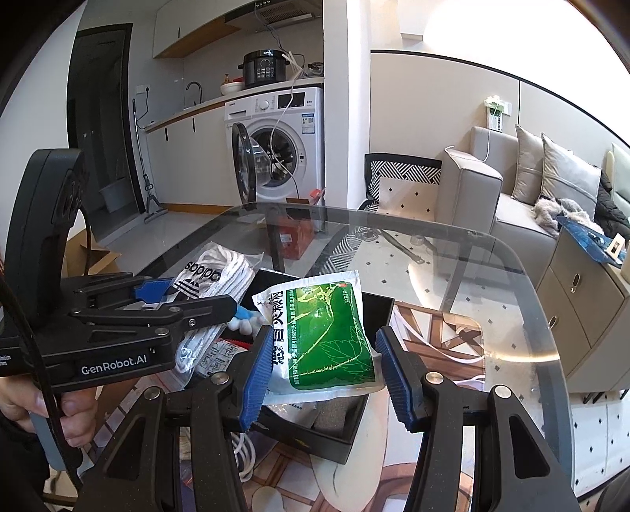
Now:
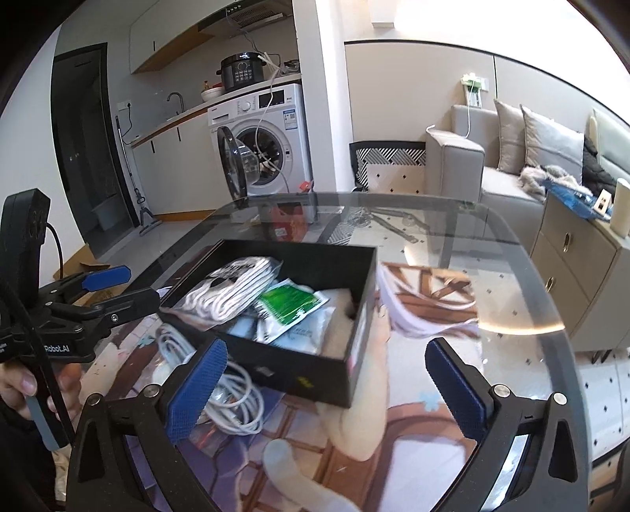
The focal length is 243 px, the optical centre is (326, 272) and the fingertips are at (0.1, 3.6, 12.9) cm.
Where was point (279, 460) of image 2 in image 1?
[268, 507]
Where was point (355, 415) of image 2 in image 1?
[349, 471]
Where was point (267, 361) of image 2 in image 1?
[261, 418]
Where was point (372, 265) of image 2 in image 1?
[388, 317]
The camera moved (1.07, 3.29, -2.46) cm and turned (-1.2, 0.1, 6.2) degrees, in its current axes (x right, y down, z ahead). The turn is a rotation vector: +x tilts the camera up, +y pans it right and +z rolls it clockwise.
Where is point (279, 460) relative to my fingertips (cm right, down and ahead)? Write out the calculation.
In image 1: (268, 507)
Lens distortion: too large to triangulate
Estimated depth ≈ 13.6 cm
Right of the camera ≈ -3.5 cm
Down from the camera ≈ 13.8 cm
From the fingertips = (right, down, depth) − fingertips = (-3.5, 13.8, 13.6) − (0.1, 3.6, 12.9) = (-3.6, 10.2, 0.7) cm
Is that point where the fingertips would close? no
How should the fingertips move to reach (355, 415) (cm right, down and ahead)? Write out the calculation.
In image 1: (349, 471)
Lens distortion: too large to triangulate
Estimated depth ≈ 16.3 cm
Right of the camera ≈ 2.2 cm
Down from the camera ≈ 11.0 cm
From the fingertips = (right, down, depth) − fingertips = (2.2, 11.0, 16.3) − (0.1, 3.6, 12.9) = (2.1, 7.4, 3.4) cm
Is that point where the fingertips would close? no
